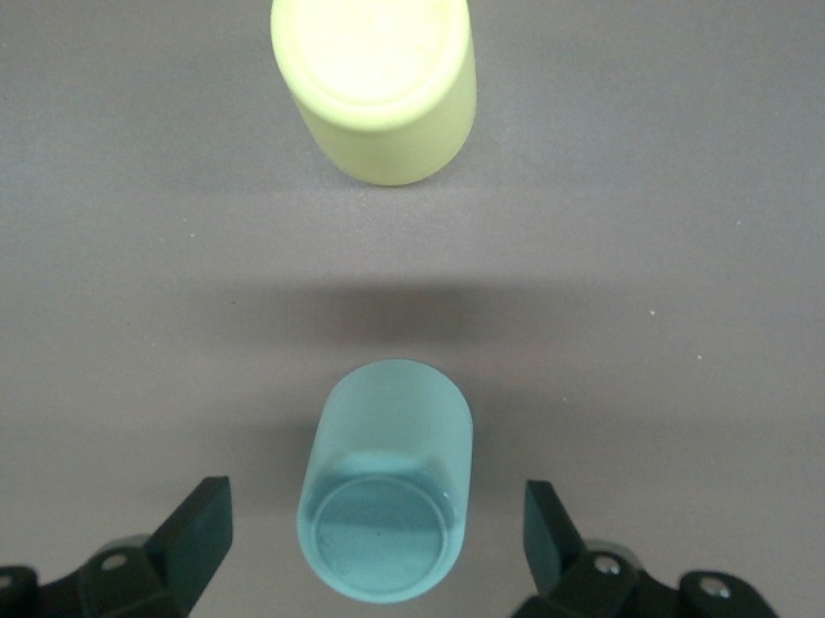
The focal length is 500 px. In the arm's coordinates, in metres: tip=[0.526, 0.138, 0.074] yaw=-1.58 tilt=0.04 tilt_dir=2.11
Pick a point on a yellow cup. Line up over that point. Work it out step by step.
Yellow cup: at (379, 71)
Spot straight below the gripper: (382, 492)
Error right in the image ≈ 0.002 m
Error up in the image ≈ 0.129 m
Image right, in the arm's axes = (cos(yaw), sin(yaw)) = (cos(-1.58), sin(-1.58)) = (-0.009, -1.000)
Image up, in the arm's axes = (-sin(yaw), cos(yaw)) = (1.000, -0.009)
Move = error right × image right + error up × image up = 0.002 × (-0.009, -1.000) + 0.129 × (1.000, -0.009) = (0.129, -0.003) m
Target = tip + move = (0.526, 0.138) + (0.129, -0.003) = (0.655, 0.135) m
Length of the move = √(0.129² + (-0.003)²) = 0.129 m
Lined up before moving (within 0.02 m)? 0.129 ≥ 0.02, so no
